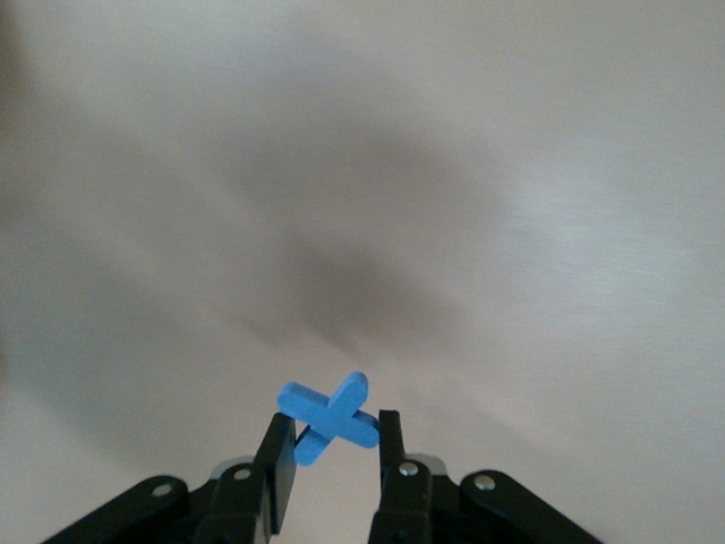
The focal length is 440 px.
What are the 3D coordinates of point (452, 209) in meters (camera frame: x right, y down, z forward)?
(0.040, -0.030, 0.201)

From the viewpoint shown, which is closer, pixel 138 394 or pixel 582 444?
pixel 582 444

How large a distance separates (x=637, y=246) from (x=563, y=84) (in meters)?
0.077

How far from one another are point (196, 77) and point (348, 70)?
75 millimetres

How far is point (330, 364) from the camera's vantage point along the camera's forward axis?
226 millimetres

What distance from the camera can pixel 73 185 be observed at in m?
0.232

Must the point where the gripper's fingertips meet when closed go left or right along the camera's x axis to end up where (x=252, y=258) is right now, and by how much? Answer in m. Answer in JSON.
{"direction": "left", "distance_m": 0.046}

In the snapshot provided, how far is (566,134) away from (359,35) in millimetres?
101

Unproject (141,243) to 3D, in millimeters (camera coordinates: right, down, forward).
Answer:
(-119, -16, 232)

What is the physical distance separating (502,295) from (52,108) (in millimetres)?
247

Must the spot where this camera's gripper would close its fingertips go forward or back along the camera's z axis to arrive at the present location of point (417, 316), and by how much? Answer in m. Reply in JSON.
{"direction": "forward", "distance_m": 0.050}

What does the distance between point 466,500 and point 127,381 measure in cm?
21.5

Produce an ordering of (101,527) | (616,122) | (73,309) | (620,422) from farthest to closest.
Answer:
(73,309)
(620,422)
(616,122)
(101,527)

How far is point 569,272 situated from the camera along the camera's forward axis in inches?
7.78

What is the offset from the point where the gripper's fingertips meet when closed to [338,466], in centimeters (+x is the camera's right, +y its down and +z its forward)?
(-0.4, 4.4, 7.2)

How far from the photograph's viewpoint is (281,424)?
0.147m

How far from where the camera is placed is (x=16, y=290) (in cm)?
25.1

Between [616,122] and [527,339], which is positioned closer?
[616,122]

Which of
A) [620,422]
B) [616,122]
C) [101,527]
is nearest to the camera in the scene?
[101,527]

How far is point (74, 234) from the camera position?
0.238 metres

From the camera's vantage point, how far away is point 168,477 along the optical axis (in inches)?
4.40

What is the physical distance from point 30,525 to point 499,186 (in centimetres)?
35.2

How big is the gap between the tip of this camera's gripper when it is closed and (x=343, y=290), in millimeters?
74

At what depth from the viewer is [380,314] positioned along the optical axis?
0.216 meters

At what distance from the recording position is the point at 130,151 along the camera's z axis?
223 millimetres

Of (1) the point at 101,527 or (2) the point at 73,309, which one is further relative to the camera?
(2) the point at 73,309

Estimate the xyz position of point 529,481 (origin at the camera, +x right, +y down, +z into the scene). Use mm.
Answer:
(83, 104, 219)
